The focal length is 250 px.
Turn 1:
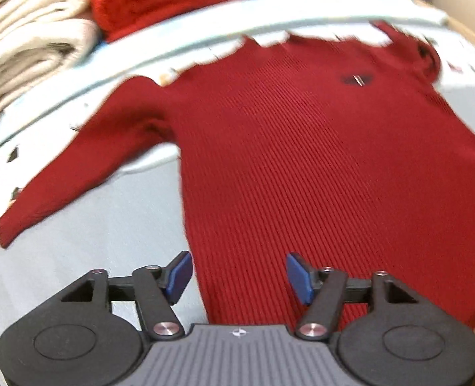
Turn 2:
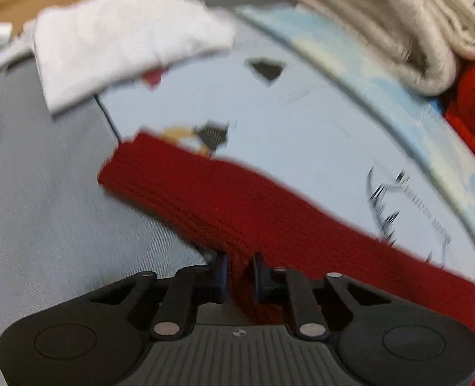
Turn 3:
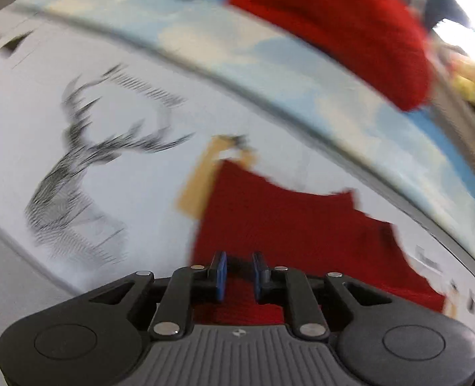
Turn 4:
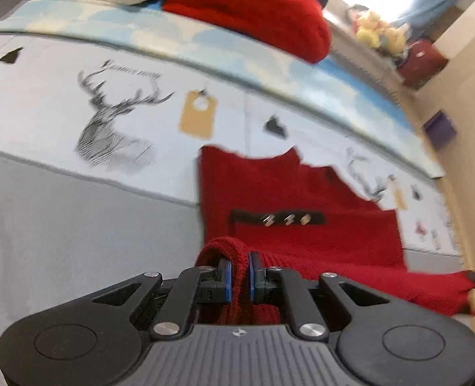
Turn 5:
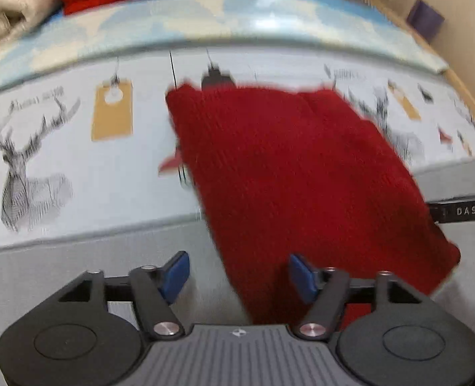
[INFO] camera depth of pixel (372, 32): 25 in.
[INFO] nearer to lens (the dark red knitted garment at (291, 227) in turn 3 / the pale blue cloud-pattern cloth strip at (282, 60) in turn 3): The dark red knitted garment.
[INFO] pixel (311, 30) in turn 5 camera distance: 20 in.
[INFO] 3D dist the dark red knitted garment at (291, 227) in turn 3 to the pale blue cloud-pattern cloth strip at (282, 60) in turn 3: 13 in.
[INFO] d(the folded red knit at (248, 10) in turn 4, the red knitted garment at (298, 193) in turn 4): 23 in.
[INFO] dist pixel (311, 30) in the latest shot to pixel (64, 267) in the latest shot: 27 in.
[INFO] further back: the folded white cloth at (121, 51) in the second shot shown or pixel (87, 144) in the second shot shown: The folded white cloth at (121, 51) in the second shot shown.
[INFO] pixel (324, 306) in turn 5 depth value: 3 in.
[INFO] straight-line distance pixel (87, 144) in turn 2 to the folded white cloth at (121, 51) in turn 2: 5 in.
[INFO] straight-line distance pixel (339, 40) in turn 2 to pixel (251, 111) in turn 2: 15 in.
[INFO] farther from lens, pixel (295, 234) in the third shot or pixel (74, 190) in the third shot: Pixel (295, 234) in the third shot.
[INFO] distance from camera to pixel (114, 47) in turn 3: 12 in.
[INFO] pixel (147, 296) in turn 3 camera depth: 3 in.
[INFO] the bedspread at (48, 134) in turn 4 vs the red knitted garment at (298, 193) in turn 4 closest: The bedspread.
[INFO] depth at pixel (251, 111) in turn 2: 11 in.
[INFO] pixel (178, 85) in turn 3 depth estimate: 12 in.
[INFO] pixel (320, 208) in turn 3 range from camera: 11 in.
